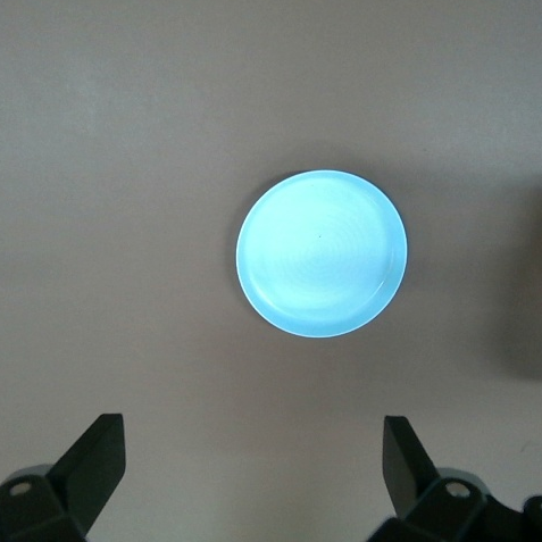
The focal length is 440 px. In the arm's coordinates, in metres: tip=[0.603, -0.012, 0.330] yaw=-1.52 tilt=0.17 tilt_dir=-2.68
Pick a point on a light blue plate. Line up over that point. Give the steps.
Light blue plate: at (320, 243)
Where the gripper would land: (250, 259)
Gap right in the picture: about 0.078 m
Gap up in the picture: about 0.014 m
Picture right, in the arm's axes = (cos(yaw), sin(yaw)) = (cos(-1.52), sin(-1.52)) = (0.051, -0.999)
Picture up, in the arm's axes = (-sin(yaw), cos(yaw)) = (0.999, 0.051)
Move = gap right * picture right + gap up * picture up = 0.078 * (0.051, -0.999) + 0.014 * (0.999, 0.051) = (0.018, -0.077) m
Goal = tip + move = (0.603, -0.012) + (0.018, -0.077) = (0.621, -0.089) m
Distance to move = sqrt(0.018^2 + (-0.077)^2) = 0.079 m
Lined up to begin with (within 0.02 m)? 0.079 >= 0.02, so no
